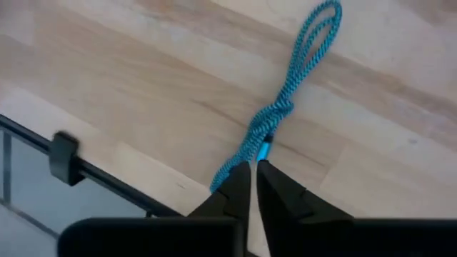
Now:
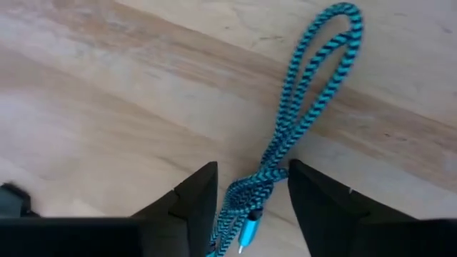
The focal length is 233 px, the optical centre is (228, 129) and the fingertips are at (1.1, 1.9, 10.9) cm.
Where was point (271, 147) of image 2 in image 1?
[284, 87]
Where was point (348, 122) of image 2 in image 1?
[332, 75]
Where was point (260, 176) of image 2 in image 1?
[276, 105]
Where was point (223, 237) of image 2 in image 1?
[249, 151]
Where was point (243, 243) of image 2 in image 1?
[260, 157]
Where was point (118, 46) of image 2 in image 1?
[179, 21]
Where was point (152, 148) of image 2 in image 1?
[192, 95]
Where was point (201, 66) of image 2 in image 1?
[238, 36]
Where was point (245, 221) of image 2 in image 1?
[262, 142]
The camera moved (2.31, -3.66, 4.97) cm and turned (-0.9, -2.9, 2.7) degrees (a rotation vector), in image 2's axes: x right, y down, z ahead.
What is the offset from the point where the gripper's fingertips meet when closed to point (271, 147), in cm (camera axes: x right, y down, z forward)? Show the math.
In image 1: (284, 87)
Lens distortion: small
Without the rotation = (284, 87) rotated by (0.9, 2.9, -2.7) degrees = (295, 80)
Parallax in y = 80 - 147 = -67 px
Pixels from centre = 80 - 129 = -49 px
Depth = (focal length * move down - pixels from centre * move ahead) / parallax = (233 * (-3.66) - (-49) * 4.97) / (-67) = (-852.78 - (-243.53)) / (-67) = -609.25 / (-67) = 9.1 cm
Right of the camera = (x - centre x) * depth / focal length = (271 - 228) * 9.1 / 233 = 1.7 cm
Down from the camera = (y - centre y) * depth / focal length = (147 - 129) * 9.1 / 233 = 0.7 cm
Offset = (right, down, depth) - fingertips = (1.7, 0.7, 9.1) - (1.1, 1.9, 10.9) = (0.6, -1.2, -1.8) cm
If I closed now, would that point be between the fingertips? maybe
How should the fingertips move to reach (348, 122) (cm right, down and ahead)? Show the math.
In image 1: (332, 75)
Lens distortion: small
Without the rotation = (332, 75) rotated by (0.9, 2.9, -2.7) degrees = (344, 65)
Parallax in y = 65 - 122 = -57 px
Pixels from centre = 65 - 129 = -64 px
Depth = (focal length * move down - pixels from centre * move ahead) / parallax = (233 * (-3.66) - (-64) * 4.97) / (-57) = (-852.78 - (-318.08)) / (-57) = -534.7 / (-57) = 9.4 cm
Right of the camera = (x - centre x) * depth / focal length = (348 - 228) * 9.4 / 233 = 4.8 cm
Down from the camera = (y - centre y) * depth / focal length = (122 - 129) * 9.4 / 233 = -0.3 cm
Offset = (right, down, depth) - fingertips = (4.8, -0.3, 9.4) - (1.1, 1.9, 10.9) = (3.7, -2.2, -1.5) cm
If I closed now, would that point be between the fingertips? no
